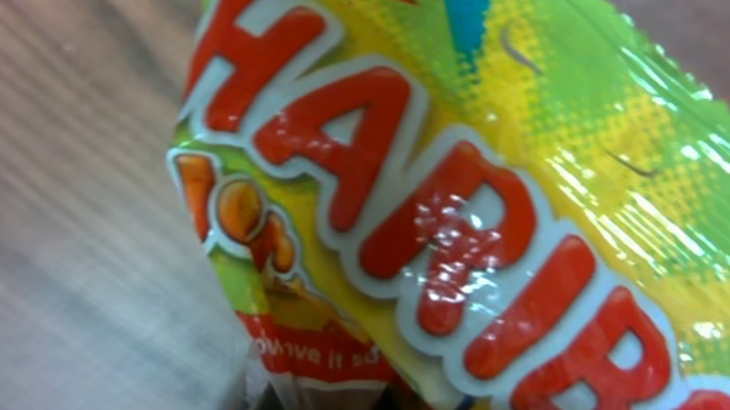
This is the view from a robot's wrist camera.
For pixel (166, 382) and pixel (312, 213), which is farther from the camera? pixel (166, 382)
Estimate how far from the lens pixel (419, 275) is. around 0.073m
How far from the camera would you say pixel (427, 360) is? around 0.074m
